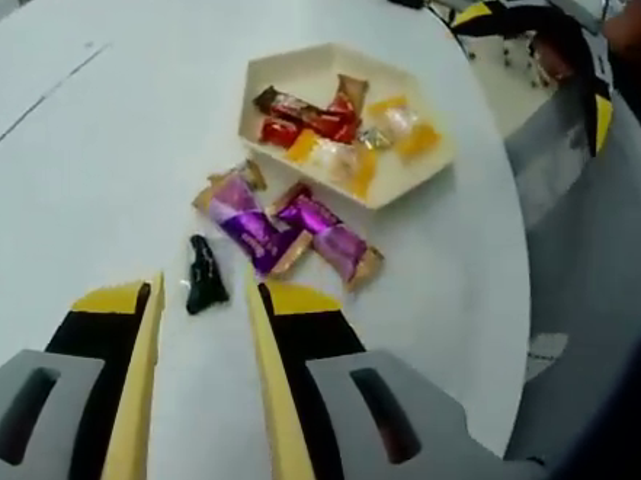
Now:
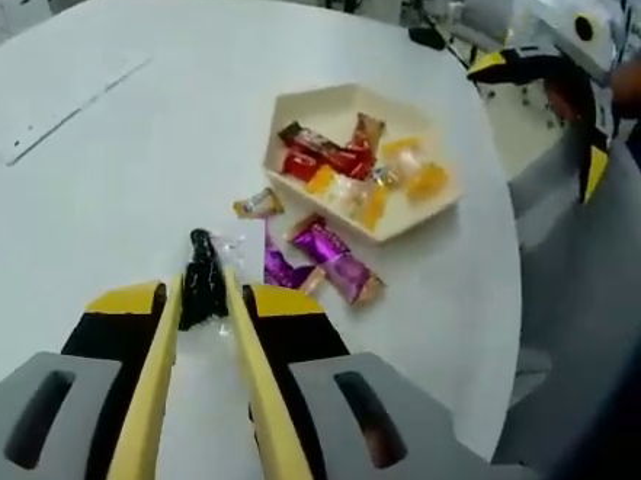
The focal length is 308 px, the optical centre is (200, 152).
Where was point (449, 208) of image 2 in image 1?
[446, 168]
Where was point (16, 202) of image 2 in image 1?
out of view
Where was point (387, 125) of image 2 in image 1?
[371, 85]
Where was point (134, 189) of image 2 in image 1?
[103, 174]
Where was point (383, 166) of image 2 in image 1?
[369, 128]
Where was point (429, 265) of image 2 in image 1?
[429, 231]
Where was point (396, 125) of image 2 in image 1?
[380, 85]
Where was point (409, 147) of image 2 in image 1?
[396, 107]
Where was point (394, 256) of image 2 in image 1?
[390, 223]
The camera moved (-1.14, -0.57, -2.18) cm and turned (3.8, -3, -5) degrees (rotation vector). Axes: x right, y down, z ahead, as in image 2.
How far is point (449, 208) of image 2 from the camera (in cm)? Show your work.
Same point in image 1: (446, 168)
Lens distortion: too large to triangulate
Estimated depth: about 22.9 cm
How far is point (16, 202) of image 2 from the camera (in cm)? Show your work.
Same point in image 1: out of view, so can't triangulate
Estimated depth: about 28.8 cm
